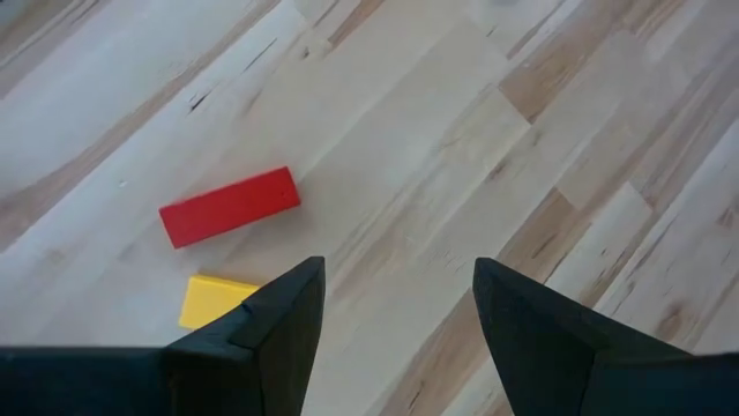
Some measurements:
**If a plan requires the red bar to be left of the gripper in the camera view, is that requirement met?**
yes

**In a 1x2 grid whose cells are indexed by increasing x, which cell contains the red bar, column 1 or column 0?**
column 0

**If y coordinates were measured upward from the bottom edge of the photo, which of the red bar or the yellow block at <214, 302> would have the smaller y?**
the yellow block

